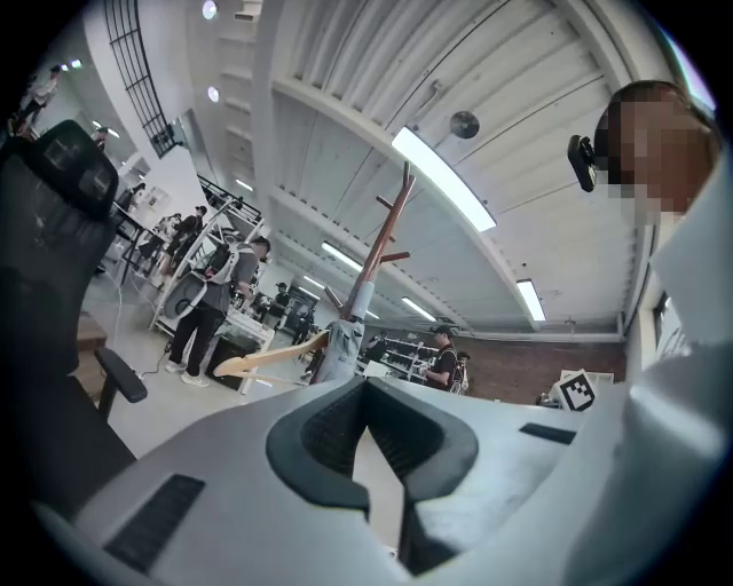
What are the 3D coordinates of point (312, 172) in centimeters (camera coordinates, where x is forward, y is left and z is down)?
(221.7, 80.4, -181.3)

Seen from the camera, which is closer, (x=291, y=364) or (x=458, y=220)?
(x=458, y=220)

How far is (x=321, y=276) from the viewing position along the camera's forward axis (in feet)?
16.355

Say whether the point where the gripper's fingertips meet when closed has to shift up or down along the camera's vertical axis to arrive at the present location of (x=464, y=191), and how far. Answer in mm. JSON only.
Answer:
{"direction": "up", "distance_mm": 949}

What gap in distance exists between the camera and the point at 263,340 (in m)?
1.935

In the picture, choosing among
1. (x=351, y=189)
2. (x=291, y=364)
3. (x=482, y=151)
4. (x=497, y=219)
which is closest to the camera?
(x=482, y=151)

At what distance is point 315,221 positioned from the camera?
3103mm

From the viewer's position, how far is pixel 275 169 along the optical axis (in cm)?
235.4

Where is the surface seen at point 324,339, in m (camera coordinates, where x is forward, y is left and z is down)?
(0.411, 0.101, 0.113)

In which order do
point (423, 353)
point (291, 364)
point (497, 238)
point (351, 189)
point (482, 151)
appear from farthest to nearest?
point (423, 353) → point (291, 364) → point (351, 189) → point (497, 238) → point (482, 151)

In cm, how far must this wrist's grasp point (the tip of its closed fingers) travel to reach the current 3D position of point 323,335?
32.3

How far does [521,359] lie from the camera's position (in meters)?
3.059

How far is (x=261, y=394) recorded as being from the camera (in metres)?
1.876

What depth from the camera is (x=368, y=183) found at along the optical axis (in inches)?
82.10

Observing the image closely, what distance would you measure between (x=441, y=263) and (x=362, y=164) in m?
2.119

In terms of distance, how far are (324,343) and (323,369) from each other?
7.2 cm

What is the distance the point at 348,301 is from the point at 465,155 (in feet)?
6.083

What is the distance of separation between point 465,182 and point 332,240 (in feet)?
9.982

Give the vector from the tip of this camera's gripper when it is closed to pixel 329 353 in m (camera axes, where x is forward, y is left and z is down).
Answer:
(0.251, 0.088, 0.077)

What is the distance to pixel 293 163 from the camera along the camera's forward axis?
214.2cm

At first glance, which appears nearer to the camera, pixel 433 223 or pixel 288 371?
pixel 433 223

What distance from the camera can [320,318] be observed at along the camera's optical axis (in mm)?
5345

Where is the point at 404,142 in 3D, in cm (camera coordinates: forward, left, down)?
(110.7, -31.0, -120.8)

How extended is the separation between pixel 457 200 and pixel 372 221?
1.590 m

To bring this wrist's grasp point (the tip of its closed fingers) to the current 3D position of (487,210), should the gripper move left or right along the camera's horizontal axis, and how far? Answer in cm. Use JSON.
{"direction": "right", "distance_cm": 112.2}

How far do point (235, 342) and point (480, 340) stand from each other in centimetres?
542.2

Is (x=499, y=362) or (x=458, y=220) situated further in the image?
(x=499, y=362)
